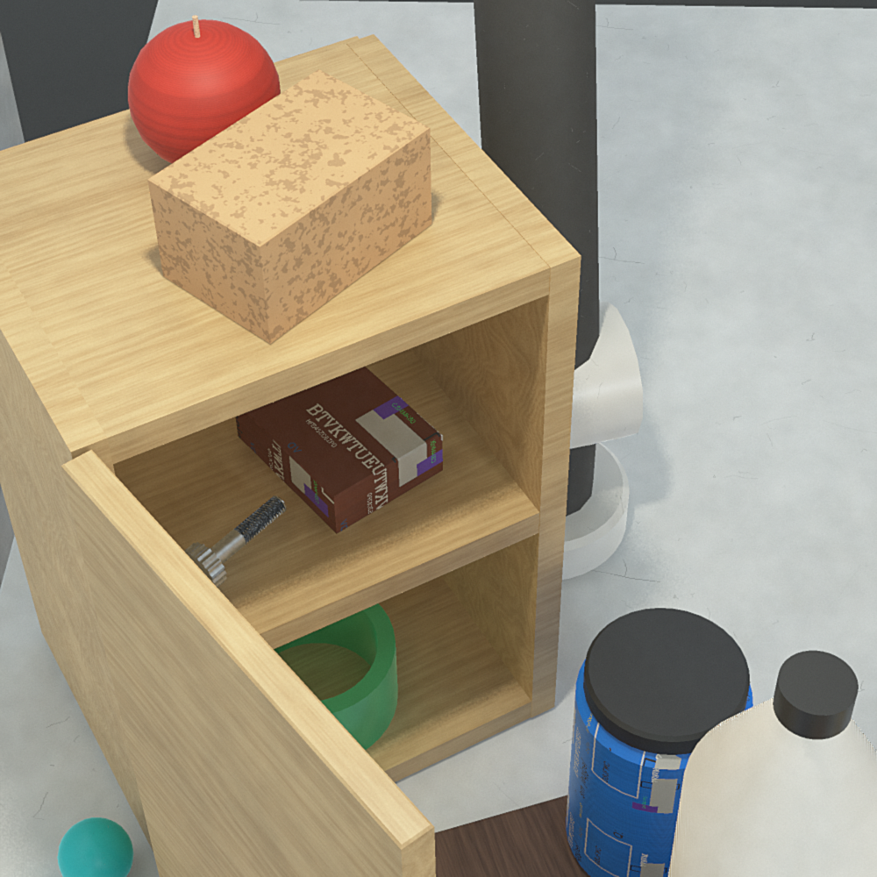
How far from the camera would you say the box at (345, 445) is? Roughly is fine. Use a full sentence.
Seen from the camera, the box at (345, 445) lies at a depth of 915 mm.
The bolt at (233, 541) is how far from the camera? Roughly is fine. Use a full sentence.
The picture puts the bolt at (233, 541) at a depth of 889 mm.
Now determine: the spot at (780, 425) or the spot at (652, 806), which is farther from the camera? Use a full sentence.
Depth comparison of the spot at (780, 425) and the spot at (652, 806): the farther is the spot at (780, 425).
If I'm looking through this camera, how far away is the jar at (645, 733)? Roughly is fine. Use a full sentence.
In camera coordinates, the jar at (645, 733) has a depth of 864 mm.
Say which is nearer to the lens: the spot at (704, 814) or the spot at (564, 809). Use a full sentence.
In the comparison between the spot at (704, 814) and the spot at (564, 809), the closer to the camera is the spot at (704, 814).
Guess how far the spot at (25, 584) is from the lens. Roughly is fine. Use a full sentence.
The camera is separated from the spot at (25, 584) by 1126 mm.
